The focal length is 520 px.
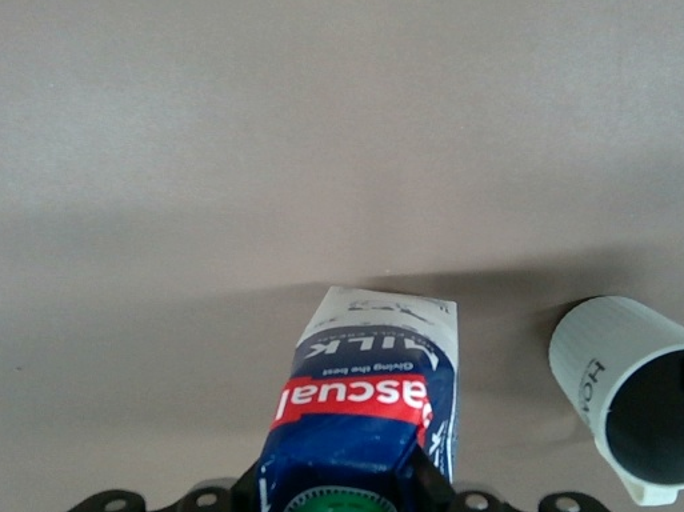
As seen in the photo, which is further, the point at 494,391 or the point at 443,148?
the point at 494,391

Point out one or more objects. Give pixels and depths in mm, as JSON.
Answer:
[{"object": "cup", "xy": [602, 355], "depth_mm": 264}, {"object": "dark-blue milk", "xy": [368, 395], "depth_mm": 140}]

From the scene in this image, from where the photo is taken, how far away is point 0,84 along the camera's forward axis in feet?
1.10

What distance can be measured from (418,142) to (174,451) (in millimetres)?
279

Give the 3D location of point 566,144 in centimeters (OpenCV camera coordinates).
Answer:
(13.8, -6.8, 31.1)

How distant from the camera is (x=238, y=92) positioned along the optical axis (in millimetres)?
324

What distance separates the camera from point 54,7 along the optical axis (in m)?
0.32

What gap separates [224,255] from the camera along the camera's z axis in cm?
34.5

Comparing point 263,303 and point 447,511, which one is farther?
point 263,303

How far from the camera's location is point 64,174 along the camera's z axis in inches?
13.53

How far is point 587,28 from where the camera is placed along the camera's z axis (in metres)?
0.30

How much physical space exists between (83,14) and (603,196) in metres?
0.33

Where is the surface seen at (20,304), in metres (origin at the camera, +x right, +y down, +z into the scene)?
(-0.218, 0.034, 0.365)

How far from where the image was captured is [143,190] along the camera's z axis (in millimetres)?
341

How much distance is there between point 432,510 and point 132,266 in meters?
0.29

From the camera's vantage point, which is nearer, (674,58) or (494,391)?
(674,58)

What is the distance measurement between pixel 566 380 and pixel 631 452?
2.21 inches

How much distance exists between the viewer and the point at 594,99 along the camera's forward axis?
0.30 meters
